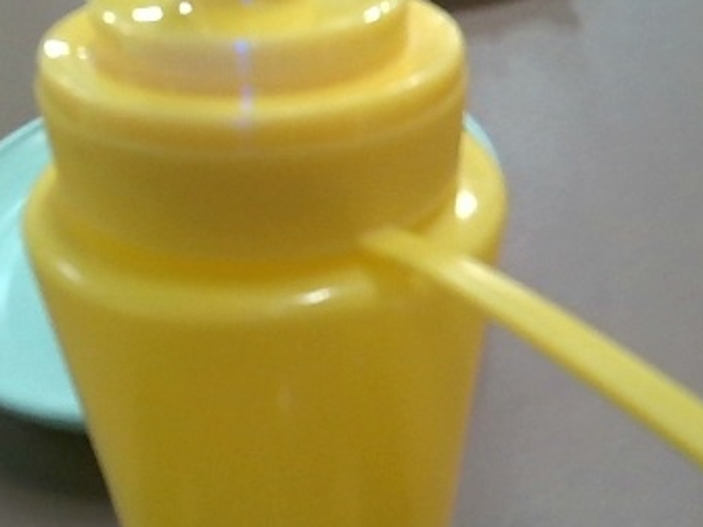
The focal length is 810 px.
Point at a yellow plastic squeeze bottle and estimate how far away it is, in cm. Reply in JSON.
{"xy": [250, 95], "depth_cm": 7.7}
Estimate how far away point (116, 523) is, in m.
0.22
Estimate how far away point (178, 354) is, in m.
0.08
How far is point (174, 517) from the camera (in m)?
0.09
